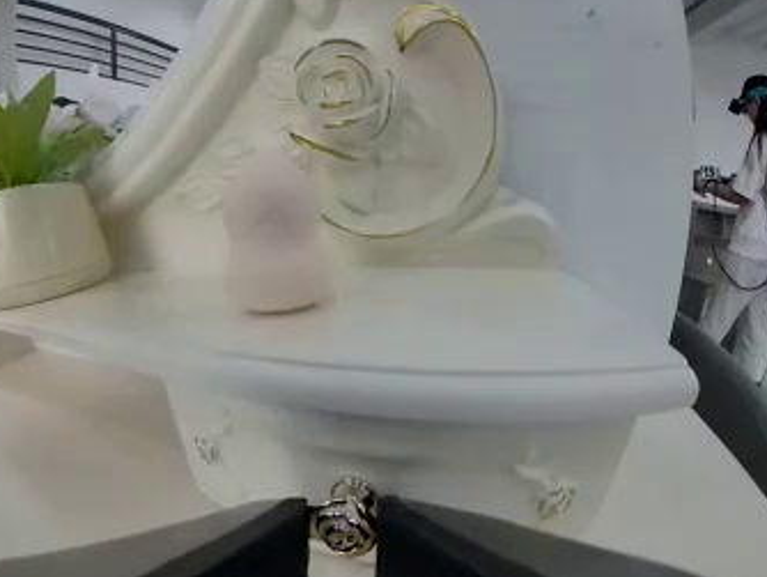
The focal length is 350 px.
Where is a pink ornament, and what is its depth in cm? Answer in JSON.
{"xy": [276, 244], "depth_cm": 11.4}
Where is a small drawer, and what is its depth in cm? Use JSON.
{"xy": [389, 433], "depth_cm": 10.3}
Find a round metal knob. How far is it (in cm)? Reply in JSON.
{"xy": [347, 522], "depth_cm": 10.3}
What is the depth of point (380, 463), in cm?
10.6
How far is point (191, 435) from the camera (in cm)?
13.6
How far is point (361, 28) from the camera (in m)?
0.157
